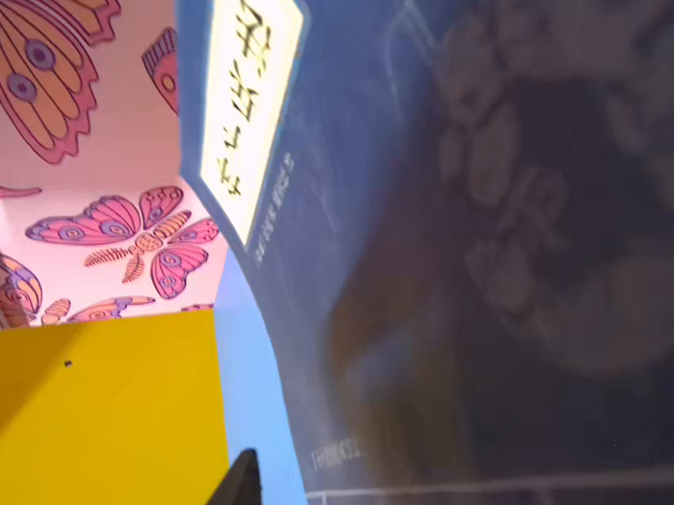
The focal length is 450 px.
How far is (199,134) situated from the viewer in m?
0.15

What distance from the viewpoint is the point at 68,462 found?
1.252ft

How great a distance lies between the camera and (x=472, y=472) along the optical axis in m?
0.08

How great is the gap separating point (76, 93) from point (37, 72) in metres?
0.03

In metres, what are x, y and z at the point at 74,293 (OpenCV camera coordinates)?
(-0.350, 0.049, 0.629)

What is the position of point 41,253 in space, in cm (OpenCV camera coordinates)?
(-34.2, -0.2, 54.4)

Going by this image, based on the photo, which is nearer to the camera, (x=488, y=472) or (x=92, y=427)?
(x=488, y=472)

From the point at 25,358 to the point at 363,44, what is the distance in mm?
445

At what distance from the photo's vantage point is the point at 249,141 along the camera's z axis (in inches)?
4.89

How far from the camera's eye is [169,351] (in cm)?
44.6

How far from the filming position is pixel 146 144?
44.8cm

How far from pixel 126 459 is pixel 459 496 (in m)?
0.38

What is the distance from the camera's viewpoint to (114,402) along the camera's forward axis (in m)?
0.41

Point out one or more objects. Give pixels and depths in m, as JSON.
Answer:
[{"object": "yellow label", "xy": [256, 80], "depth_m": 0.109}]

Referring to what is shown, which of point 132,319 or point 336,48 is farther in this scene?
point 132,319

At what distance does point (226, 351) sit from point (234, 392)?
0.130 ft

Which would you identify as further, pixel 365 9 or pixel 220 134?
pixel 220 134

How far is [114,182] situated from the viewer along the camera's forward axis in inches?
18.88
